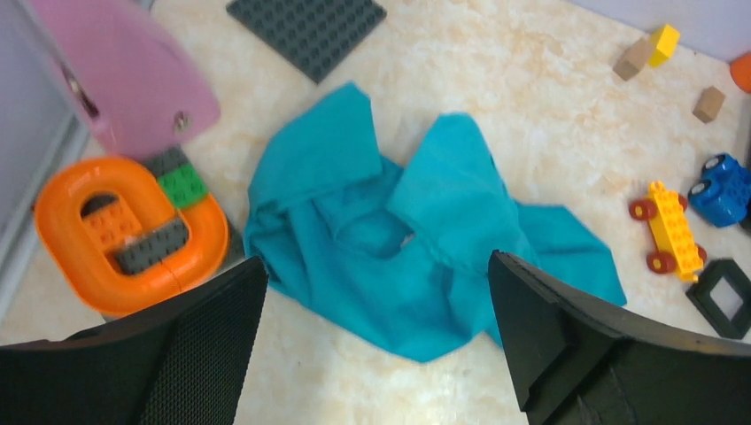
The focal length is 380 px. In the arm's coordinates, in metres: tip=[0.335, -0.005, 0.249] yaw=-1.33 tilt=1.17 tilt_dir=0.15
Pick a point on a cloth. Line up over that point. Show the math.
Cloth: at (374, 235)
Where the gripper would land: (332, 297)
Offset right in the image ≈ 0.040 m
Offset up in the image ≈ 0.060 m
Image right, in the arm's axes = (cos(yaw), sin(yaw)) = (cos(-1.33), sin(-1.33)) = (0.238, -0.971)
Image up, in the arm's axes = (-sin(yaw), cos(yaw)) = (0.971, 0.238)
Move = offset right × image right + offset up × image up = 0.040 × (0.238, -0.971) + 0.060 × (0.971, 0.238) = (0.068, -0.025) m
Target = tip + move = (0.335, -0.005) + (0.068, -0.025) = (0.403, -0.030) m
Distance to move = √(0.068² + (-0.025)²) = 0.072 m
Lined up before moving (within 0.02 m)? 0.072 ≥ 0.02, so no
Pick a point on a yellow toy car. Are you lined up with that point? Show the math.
Yellow toy car: at (679, 256)
Where the gripper would land: (332, 297)
Offset right in the image ≈ 0.394 m
Offset up in the image ≈ 0.052 m
Image right, in the arm's axes = (cos(yaw), sin(yaw)) = (cos(-1.33), sin(-1.33)) = (0.238, -0.971)
Image up, in the arm's axes = (-sin(yaw), cos(yaw)) = (0.971, 0.238)
Move = offset right × image right + offset up × image up = 0.394 × (0.238, -0.971) + 0.052 × (0.971, 0.238) = (0.144, -0.370) m
Target = tip + move = (0.335, -0.005) + (0.144, -0.370) = (0.479, -0.375) m
Distance to move = √(0.144² + (-0.370)²) = 0.397 m
Lined up (within 0.02 m)? 0.397 ≥ 0.02, so no
